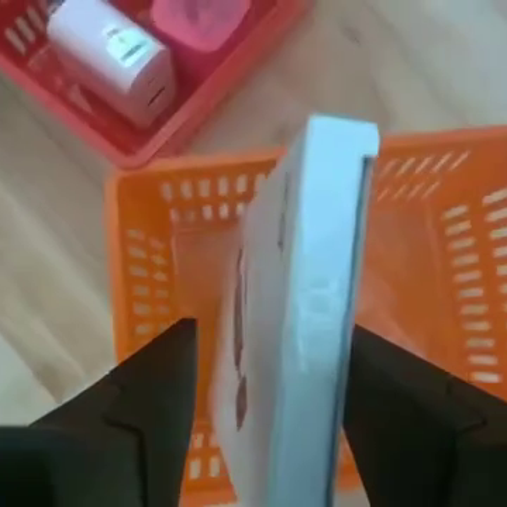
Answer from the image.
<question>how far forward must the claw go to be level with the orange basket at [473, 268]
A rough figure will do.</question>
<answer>About 82 millimeters</answer>
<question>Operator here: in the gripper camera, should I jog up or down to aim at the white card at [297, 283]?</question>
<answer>Up</answer>
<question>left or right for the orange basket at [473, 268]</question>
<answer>Right</answer>
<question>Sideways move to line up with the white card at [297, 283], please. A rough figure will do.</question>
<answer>Right: 3 millimeters</answer>
